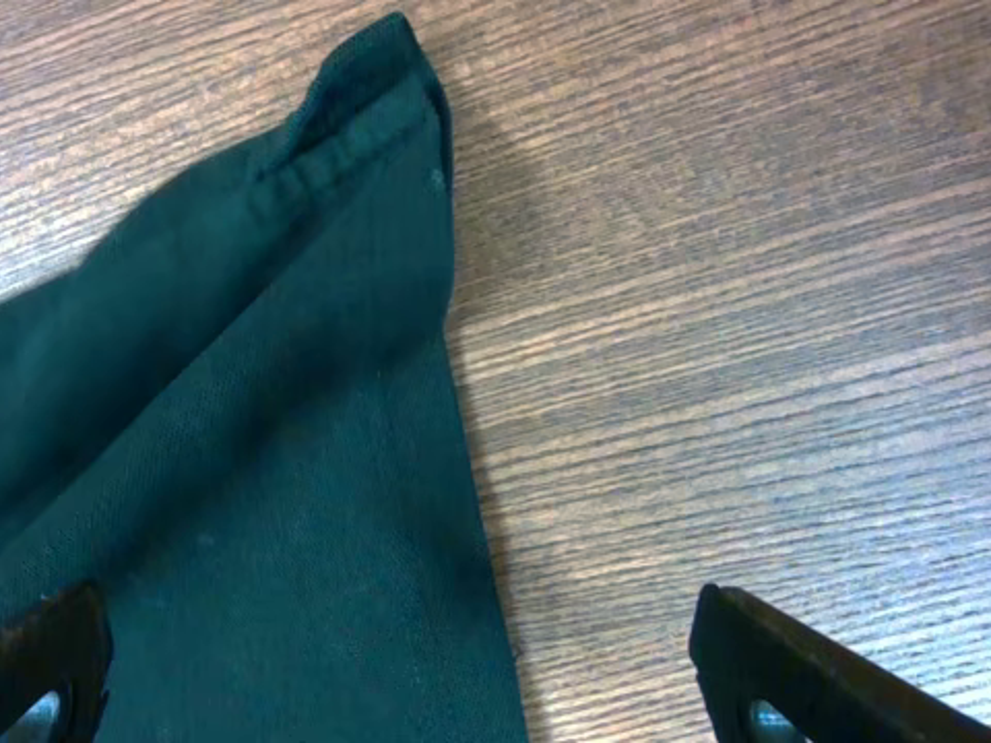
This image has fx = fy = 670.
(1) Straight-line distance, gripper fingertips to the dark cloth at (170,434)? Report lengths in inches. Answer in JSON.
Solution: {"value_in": 3.1}
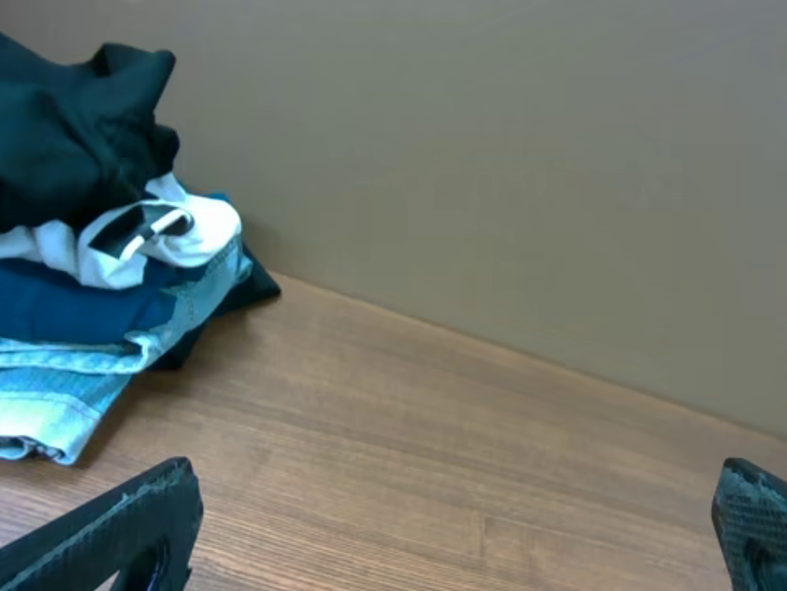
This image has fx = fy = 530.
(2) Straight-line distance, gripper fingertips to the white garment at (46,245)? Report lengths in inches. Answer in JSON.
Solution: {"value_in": 13.7}
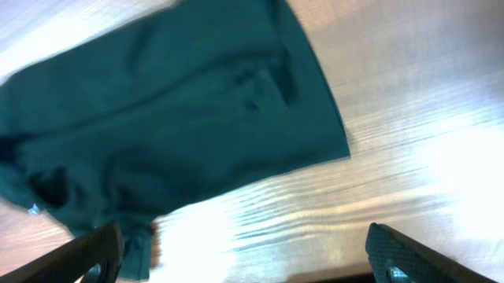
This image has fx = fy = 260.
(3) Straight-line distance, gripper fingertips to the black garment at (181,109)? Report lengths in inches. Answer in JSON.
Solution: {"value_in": 11.0}
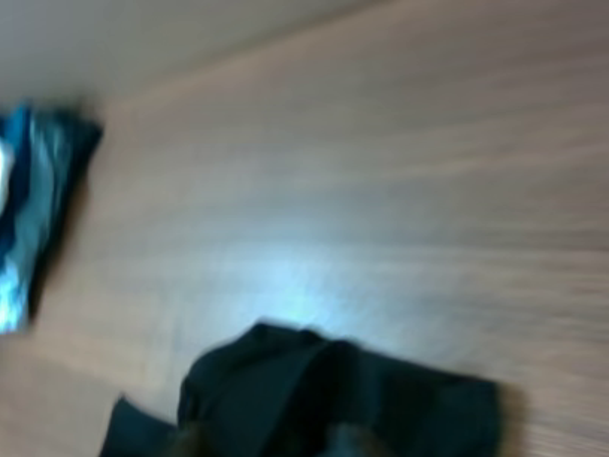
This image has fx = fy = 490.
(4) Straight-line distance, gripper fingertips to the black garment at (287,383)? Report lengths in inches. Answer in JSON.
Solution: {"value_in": 9.3}
